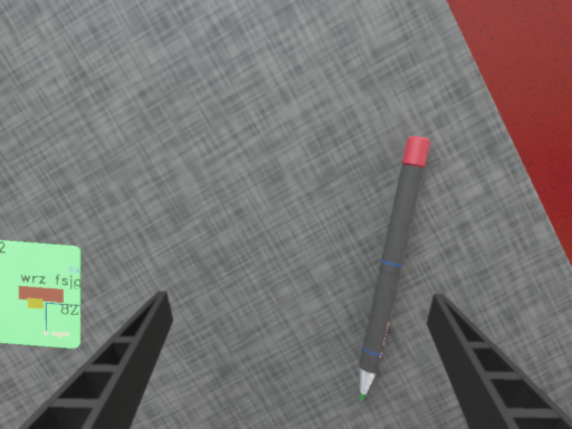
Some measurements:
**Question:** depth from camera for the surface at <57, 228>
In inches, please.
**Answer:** 6.7 in

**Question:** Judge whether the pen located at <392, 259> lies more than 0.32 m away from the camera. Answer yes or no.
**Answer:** No

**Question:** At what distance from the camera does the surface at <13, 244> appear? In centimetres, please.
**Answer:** 17.0 cm

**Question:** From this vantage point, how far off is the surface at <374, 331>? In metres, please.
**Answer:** 0.165 m

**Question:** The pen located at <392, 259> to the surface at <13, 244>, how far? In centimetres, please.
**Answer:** 18.7 cm

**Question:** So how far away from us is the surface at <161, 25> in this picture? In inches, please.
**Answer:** 6.2 in

